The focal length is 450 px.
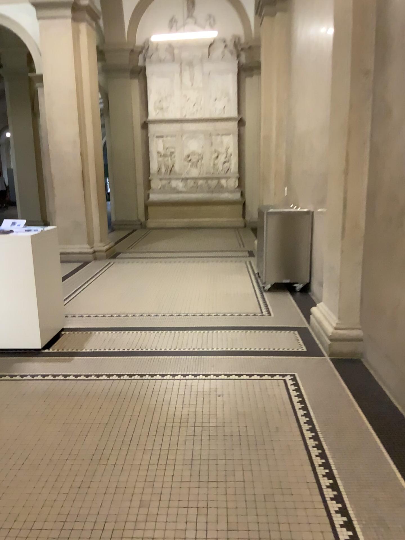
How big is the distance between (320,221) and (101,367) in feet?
8.47

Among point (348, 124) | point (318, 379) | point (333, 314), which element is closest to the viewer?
point (318, 379)

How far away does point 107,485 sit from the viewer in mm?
2137

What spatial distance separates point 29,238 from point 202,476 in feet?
7.90

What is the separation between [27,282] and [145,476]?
2.11 metres

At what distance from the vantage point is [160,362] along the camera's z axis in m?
3.54

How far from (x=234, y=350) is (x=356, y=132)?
77.1 inches

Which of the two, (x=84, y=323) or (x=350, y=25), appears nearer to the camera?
(x=350, y=25)

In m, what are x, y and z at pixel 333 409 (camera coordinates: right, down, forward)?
(0.81, 0.90, 2.76)

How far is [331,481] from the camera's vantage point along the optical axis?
7.00 ft

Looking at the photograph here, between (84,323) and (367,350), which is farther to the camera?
(84,323)

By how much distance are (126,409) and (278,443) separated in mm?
976

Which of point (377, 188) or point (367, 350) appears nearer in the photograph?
point (377, 188)

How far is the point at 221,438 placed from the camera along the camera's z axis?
250 cm

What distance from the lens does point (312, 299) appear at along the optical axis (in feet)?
15.8

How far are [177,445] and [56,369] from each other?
1409mm

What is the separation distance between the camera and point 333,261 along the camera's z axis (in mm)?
3717

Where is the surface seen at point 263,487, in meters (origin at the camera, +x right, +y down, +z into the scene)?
(0.29, 1.05, 2.11)

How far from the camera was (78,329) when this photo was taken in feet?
14.3

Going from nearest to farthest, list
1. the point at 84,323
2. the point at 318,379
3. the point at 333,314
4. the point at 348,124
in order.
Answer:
1. the point at 318,379
2. the point at 348,124
3. the point at 333,314
4. the point at 84,323

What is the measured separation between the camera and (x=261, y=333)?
412cm

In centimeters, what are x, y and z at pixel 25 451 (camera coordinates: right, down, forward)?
(-95, 101, 241)

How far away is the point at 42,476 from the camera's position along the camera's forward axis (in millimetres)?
2207
